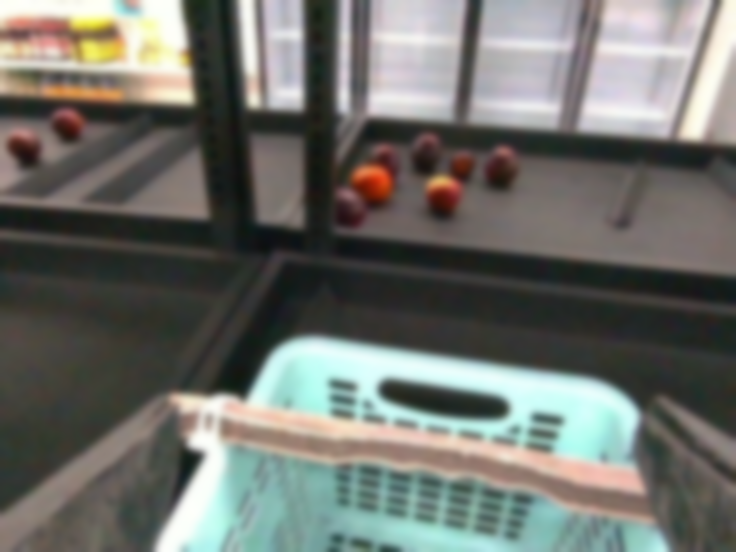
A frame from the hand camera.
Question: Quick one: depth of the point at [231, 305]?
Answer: 29.3 inches

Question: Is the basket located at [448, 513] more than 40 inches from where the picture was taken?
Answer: nope

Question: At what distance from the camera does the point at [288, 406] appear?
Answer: 18.1 inches

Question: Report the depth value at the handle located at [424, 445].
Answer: 9.1 inches

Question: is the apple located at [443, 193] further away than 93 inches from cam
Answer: nope

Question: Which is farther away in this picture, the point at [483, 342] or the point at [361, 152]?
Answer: the point at [361, 152]

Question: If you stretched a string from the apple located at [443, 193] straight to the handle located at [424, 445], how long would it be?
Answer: 38.8 inches

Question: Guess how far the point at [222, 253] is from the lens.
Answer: 35.3 inches

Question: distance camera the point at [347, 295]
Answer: 34.0 inches

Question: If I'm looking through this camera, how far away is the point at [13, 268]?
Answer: 37.3 inches

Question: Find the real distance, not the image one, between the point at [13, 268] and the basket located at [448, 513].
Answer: 33.3 inches

